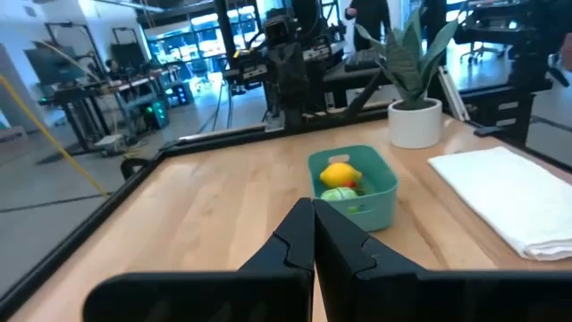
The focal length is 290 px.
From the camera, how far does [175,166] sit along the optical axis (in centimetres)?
70.7

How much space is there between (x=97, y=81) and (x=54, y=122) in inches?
59.30

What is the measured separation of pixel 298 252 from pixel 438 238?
31.7 cm

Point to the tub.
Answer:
(375, 191)

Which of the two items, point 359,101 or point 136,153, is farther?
point 136,153

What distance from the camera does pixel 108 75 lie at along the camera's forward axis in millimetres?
4065

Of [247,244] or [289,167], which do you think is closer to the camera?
[247,244]

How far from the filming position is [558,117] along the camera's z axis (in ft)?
7.747

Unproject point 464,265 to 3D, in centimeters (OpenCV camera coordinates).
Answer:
(17.6, 10.1, 28.6)

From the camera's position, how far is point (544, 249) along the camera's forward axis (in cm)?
27.2

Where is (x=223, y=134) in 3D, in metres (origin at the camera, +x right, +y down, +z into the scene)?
(-0.184, -0.084, 0.826)

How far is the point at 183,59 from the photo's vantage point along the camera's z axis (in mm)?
4560

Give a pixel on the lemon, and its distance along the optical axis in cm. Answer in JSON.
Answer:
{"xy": [340, 174], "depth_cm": 42.0}

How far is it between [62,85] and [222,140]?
13.086ft

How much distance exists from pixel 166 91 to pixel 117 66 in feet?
2.480

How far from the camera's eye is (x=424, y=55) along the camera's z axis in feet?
1.676

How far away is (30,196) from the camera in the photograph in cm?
306.3

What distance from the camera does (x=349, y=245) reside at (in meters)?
0.070

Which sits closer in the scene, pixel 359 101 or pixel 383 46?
pixel 383 46
